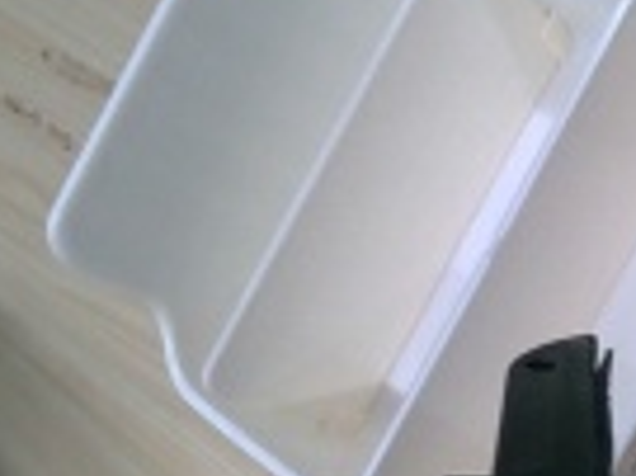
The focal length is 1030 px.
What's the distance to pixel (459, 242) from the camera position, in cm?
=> The depth is 29.9 cm.
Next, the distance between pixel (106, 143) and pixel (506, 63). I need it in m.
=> Just about 0.104 m.
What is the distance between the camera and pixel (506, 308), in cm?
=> Somewhere near 23.1 cm.
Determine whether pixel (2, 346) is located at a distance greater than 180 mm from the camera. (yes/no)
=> Yes
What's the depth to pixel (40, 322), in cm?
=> I'd say 40.3 cm.
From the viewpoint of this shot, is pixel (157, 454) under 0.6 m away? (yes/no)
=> Yes
